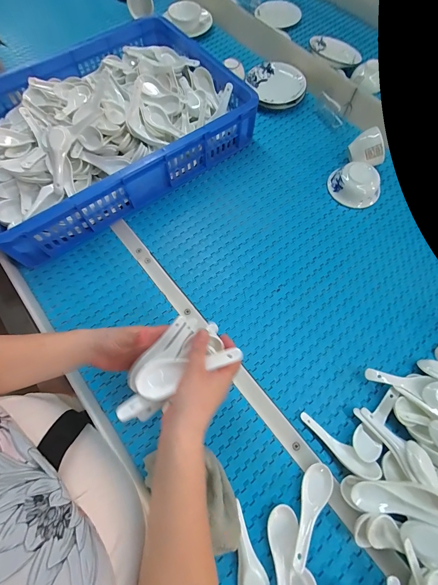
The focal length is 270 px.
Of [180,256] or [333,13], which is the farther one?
[333,13]

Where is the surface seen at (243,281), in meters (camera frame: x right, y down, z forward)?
(0.047, -0.021, 0.522)

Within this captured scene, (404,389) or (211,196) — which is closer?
(404,389)

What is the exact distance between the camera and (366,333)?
1.587 ft

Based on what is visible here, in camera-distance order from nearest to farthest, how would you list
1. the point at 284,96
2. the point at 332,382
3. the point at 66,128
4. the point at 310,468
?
1. the point at 310,468
2. the point at 332,382
3. the point at 66,128
4. the point at 284,96

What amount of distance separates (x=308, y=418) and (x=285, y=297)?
207mm

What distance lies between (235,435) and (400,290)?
402mm

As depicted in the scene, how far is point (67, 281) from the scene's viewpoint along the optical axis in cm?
52.1

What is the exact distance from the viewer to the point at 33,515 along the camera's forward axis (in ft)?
0.608

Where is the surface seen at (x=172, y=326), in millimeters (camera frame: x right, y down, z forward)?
(-70, 52, 413)

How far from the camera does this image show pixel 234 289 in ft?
1.688

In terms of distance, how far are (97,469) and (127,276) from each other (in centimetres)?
32.0

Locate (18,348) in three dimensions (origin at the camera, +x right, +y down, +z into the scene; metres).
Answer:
(-0.252, 0.070, 0.341)

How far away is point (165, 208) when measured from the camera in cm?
58.3

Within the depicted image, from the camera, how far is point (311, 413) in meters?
0.436

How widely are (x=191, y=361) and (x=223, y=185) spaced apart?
1.424ft

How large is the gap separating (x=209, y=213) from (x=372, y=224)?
0.344 metres

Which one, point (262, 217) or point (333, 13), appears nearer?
point (262, 217)

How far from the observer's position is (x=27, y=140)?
1.765ft

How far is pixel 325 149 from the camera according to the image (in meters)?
0.647

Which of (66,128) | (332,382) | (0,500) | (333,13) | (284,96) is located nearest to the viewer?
(0,500)

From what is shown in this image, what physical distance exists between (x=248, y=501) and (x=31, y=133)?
765 millimetres

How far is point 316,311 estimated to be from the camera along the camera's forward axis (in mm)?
500
